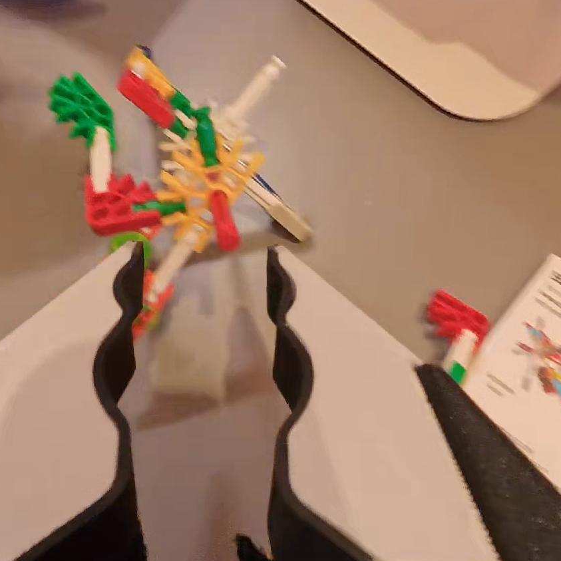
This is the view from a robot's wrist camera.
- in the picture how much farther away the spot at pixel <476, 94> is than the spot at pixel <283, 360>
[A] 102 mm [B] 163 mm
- B
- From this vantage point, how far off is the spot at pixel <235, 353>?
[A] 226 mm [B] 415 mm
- A
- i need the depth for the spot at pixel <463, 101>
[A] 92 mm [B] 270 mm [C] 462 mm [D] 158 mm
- B
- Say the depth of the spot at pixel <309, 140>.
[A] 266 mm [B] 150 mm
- A
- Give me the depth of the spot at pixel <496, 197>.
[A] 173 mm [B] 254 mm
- B
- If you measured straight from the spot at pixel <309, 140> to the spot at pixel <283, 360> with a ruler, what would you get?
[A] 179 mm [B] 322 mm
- A
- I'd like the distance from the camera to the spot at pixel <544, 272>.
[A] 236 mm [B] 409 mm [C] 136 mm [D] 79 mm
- A
